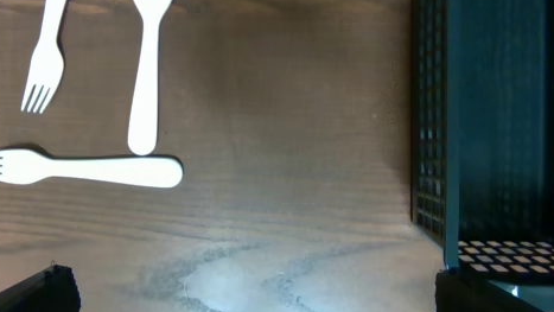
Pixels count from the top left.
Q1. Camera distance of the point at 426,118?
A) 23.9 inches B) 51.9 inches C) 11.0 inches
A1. C)

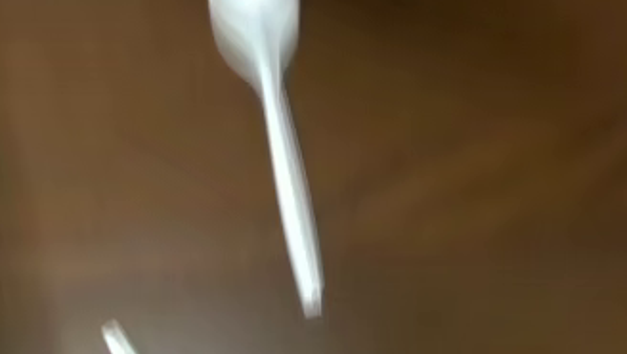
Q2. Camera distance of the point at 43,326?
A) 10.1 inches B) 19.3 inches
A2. A)

